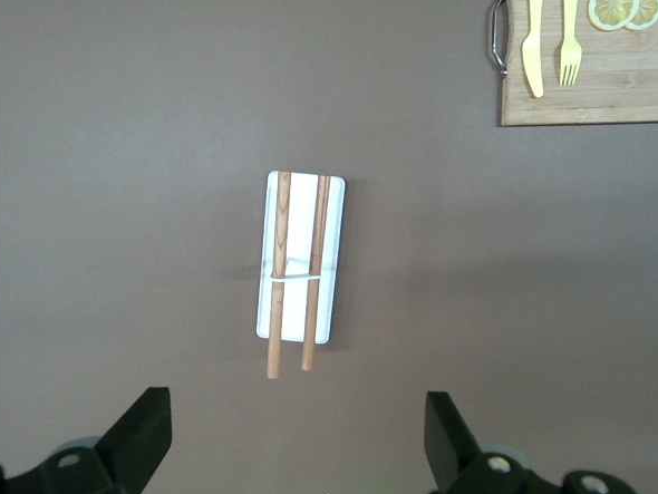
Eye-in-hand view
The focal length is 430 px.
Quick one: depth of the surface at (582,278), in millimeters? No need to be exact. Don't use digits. Six hundred fifteen millimetres
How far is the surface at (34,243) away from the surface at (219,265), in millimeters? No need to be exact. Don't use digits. Two hundred sixty-nine millimetres
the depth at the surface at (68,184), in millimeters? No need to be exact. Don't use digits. Six hundred millimetres
